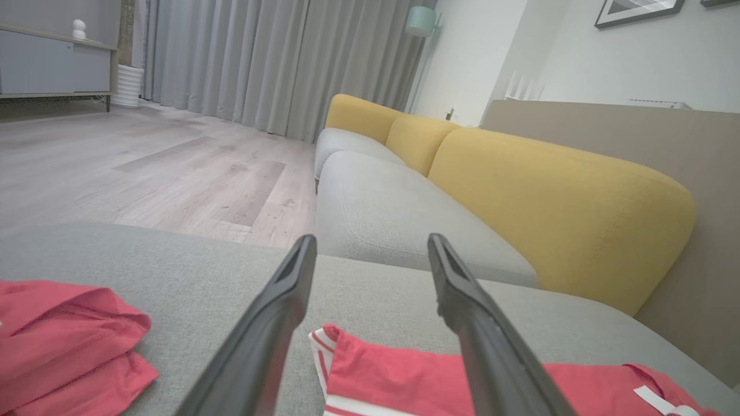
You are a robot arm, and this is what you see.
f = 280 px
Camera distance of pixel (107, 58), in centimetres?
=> Somewhere near 197.5 centimetres.
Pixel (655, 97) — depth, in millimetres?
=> It's 1091 millimetres away.
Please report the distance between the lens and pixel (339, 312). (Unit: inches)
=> Roughly 11.9 inches.
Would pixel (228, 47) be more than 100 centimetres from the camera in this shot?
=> Yes.
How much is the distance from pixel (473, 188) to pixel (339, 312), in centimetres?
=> About 105.0 centimetres.
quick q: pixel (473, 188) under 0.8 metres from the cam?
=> No.
